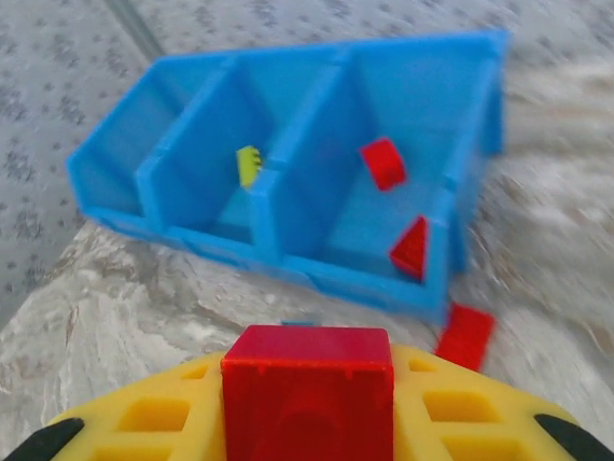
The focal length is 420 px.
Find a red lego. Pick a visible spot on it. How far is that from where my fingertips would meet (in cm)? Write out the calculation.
Where the fingertips would meet: pixel (306, 370), depth: about 9.3 cm
Red lego: pixel (308, 389), depth: about 7.0 cm
Ahead = object depth - fingertip depth = 7.0 - 9.3 = -2.3 cm
Right of the fingertips: about 0.0 cm
Down from the fingertips: about -0.6 cm
Distance = sqrt(ahead^2 + right^2 + down^2) = sqrt((-2.3)^2 + 0.0^2 + (-0.6)^2) = 2.4 cm
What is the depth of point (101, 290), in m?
0.516
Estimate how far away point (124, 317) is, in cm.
47.4
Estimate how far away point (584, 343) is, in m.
0.294
